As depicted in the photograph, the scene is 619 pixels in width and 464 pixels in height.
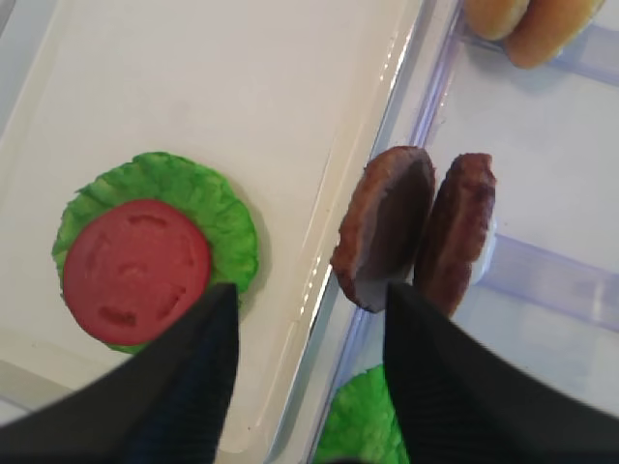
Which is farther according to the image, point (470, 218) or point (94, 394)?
point (470, 218)

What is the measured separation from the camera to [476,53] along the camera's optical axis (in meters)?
0.30

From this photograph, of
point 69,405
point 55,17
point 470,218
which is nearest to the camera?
point 69,405

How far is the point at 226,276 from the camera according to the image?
0.911ft

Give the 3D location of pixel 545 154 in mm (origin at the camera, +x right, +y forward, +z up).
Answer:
(145, 296, 39)

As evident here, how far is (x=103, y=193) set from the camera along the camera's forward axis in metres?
0.29

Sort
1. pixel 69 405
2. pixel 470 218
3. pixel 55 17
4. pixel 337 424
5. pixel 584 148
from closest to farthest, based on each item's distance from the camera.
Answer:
1. pixel 69 405
2. pixel 470 218
3. pixel 337 424
4. pixel 584 148
5. pixel 55 17

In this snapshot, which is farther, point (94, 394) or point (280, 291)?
point (280, 291)

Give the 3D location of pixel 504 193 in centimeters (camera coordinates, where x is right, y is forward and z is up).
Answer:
(11.9, 29.5, 1.4)

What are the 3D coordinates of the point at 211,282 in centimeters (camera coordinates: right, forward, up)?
(-5.9, 27.8, -3.9)

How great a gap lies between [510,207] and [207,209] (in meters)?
0.19

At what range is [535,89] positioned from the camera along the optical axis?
0.30 metres

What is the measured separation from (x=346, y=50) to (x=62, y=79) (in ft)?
0.63

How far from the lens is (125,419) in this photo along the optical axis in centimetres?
6.2

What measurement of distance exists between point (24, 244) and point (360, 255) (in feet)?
0.76

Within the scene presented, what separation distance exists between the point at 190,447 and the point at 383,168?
163 mm

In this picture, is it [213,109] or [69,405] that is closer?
[69,405]

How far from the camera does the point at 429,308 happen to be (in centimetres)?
10.3

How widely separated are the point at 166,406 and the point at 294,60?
276 millimetres

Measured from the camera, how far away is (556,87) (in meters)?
0.30

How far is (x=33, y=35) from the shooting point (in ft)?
1.06

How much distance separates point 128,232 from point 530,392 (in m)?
0.25

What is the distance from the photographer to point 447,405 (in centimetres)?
7.6
